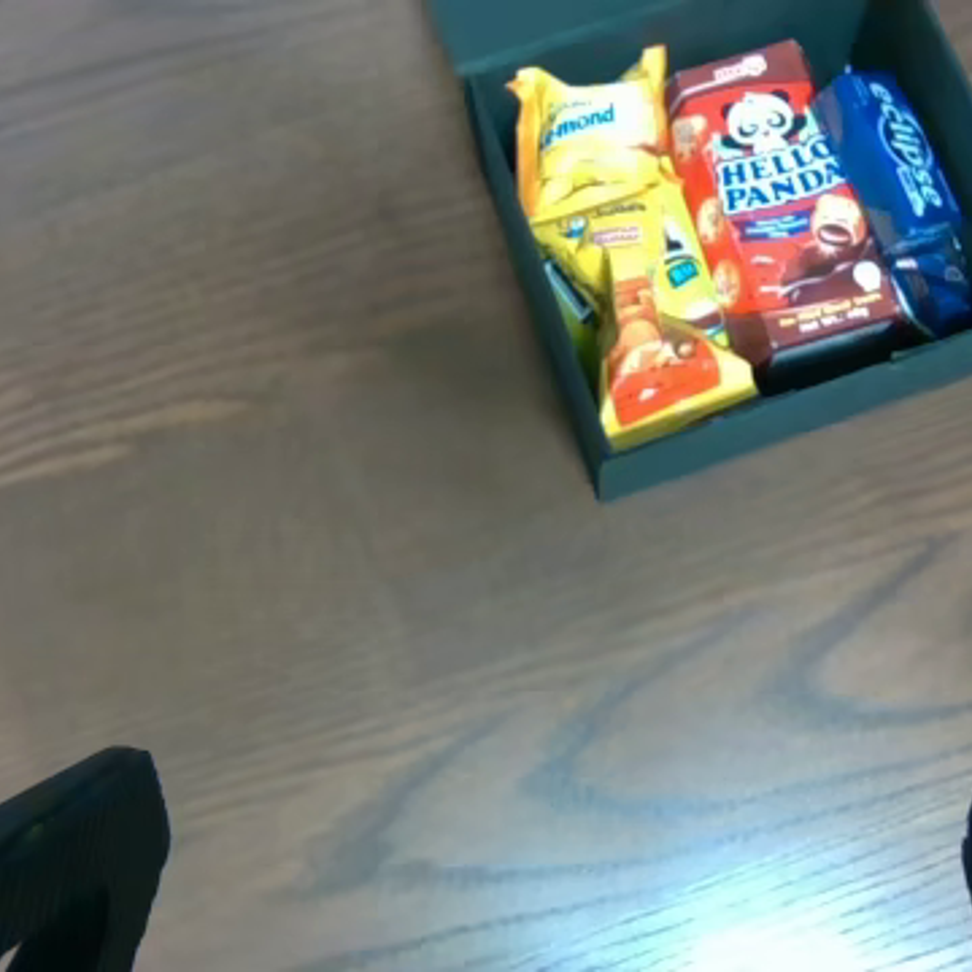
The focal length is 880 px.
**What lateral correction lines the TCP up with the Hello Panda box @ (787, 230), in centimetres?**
right by 9.9 centimeters

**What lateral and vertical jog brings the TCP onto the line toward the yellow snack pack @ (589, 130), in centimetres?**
right by 1.3 centimeters, up by 4.4 centimeters

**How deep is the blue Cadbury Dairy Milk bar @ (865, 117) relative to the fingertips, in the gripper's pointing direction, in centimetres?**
33.7 centimeters

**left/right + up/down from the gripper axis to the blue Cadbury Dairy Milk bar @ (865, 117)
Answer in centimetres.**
right by 13.2 centimeters, up by 5.0 centimeters

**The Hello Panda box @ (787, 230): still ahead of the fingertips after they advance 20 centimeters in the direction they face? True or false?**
true

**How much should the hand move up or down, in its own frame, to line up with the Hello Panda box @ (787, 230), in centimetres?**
up by 0.5 centimeters

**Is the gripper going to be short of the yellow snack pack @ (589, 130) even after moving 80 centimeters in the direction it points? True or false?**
false

